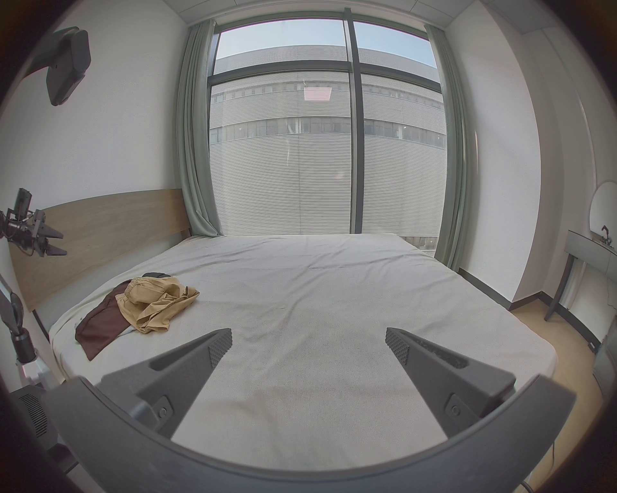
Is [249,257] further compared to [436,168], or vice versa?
[436,168]

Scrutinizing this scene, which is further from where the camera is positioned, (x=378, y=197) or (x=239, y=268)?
(x=378, y=197)

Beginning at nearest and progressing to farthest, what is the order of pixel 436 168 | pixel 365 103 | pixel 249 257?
pixel 249 257 → pixel 365 103 → pixel 436 168

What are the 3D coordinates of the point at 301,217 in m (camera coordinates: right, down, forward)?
(-0.065, -0.278, 1.565)

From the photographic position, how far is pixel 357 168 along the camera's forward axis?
4.298ft

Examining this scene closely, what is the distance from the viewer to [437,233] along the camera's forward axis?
149.0cm

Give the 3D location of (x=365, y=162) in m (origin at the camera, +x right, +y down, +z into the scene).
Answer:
(0.501, -0.739, 1.324)

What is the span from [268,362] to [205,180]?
1510 mm

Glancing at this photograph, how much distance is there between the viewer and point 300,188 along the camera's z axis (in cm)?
149.2

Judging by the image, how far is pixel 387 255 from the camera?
95.1cm

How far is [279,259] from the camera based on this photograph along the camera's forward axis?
0.924m

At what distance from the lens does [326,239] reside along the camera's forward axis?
4.273ft

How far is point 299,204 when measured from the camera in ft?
5.032

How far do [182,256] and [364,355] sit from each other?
1.159 m

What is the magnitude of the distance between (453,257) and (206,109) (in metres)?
2.789

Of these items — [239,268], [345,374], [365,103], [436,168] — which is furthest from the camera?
[436,168]

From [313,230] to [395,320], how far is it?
123.4 cm

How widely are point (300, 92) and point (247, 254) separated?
1.539 metres

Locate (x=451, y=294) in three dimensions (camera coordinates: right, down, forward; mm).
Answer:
(578, 195, 525)

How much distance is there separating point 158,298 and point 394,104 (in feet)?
7.049

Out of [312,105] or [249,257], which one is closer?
[249,257]

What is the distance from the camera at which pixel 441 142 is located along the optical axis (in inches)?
47.93

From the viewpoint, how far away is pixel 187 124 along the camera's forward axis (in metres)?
1.060
